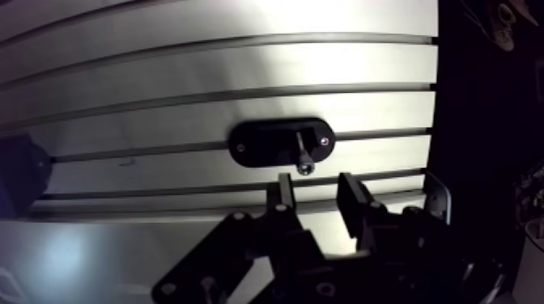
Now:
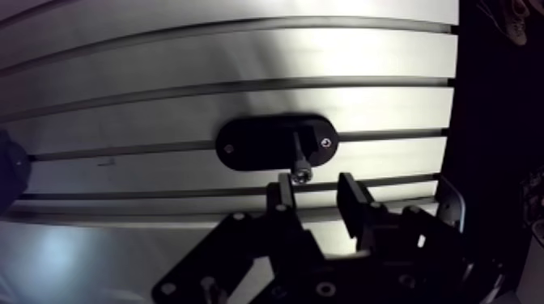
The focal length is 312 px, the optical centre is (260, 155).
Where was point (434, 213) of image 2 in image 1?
[422, 205]
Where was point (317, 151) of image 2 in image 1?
[317, 148]
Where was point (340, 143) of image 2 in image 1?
[336, 142]
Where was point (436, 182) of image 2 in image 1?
[423, 176]
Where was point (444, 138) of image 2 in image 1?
[429, 136]
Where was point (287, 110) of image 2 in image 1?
[290, 114]
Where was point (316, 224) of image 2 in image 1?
[314, 216]
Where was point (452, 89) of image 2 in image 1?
[434, 93]
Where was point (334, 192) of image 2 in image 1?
[334, 189]
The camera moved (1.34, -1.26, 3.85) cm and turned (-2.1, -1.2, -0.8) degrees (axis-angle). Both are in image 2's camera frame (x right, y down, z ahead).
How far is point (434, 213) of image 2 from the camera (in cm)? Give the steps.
Match in image 1: (422, 205)
Lens distortion: too large to triangulate
Depth: about 29.0 cm
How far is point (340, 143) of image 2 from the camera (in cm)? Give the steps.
Match in image 1: (336, 142)
Lens distortion: small
Without the rotation = (336, 142) rotated by (2.1, 1.2, 0.8) degrees = (343, 132)
Parallax in y = 132 - 143 = -11 px
Pixels from centre = 132 - 155 = -23 px
Depth = (focal length * move down - pixels from centre * move ahead) / parallax = (312 * (-1.26) - (-23) * 3.85) / (-11) = (-393.12 - (-88.55)) / (-11) = -304.57 / (-11) = 27.7 cm
